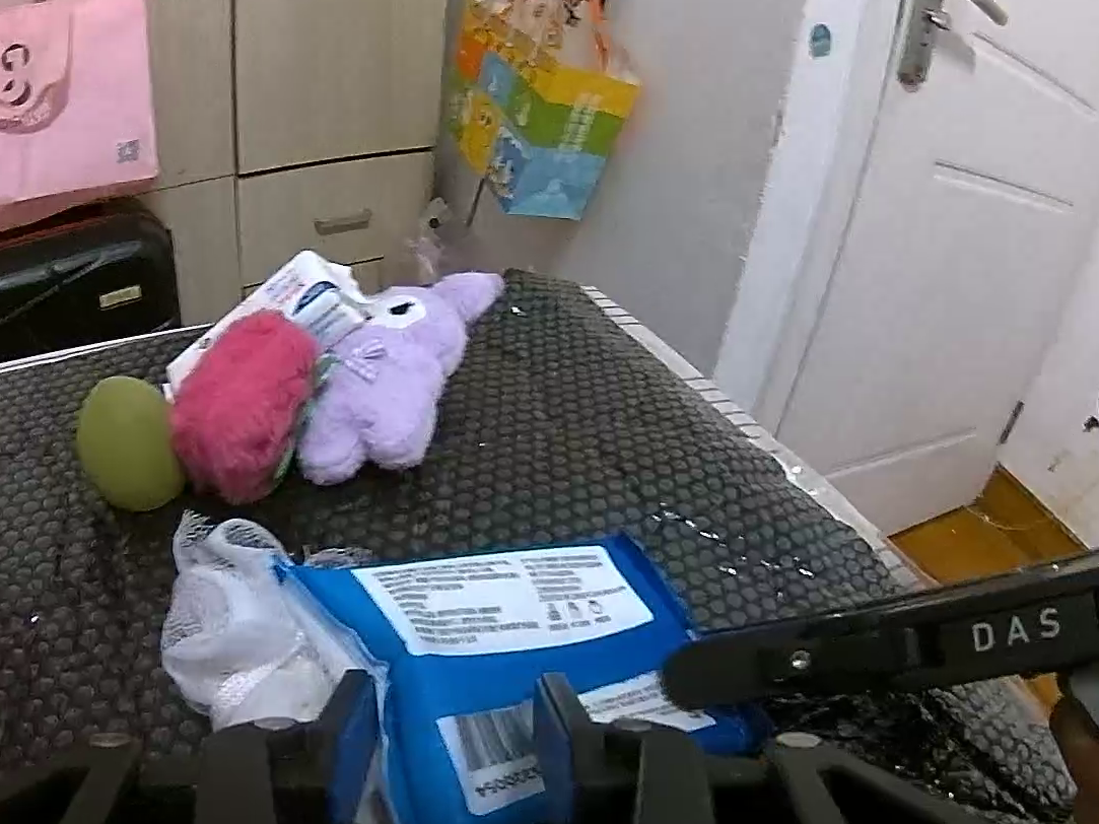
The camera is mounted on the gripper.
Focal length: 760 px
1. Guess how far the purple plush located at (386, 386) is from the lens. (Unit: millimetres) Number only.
267
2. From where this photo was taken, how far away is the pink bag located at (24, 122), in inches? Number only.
27.0
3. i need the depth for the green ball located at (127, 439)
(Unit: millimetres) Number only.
236
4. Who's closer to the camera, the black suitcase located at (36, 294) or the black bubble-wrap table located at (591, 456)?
black bubble-wrap table
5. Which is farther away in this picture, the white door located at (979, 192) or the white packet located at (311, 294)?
white door
